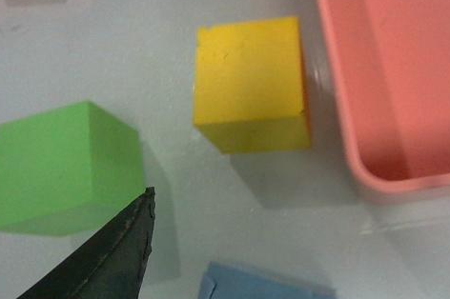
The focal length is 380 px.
Between the green cube near <60, 165> and the yellow cube near <249, 82>, the one closer to the gripper's fingertips is the yellow cube.
direction to move the yellow cube near <249, 82> to reach the pink bin near <345, 118>, left or right: right
In image terms, the vertical direction the green cube near <60, 165> must move to reach the pink bin near <345, 118> is up.
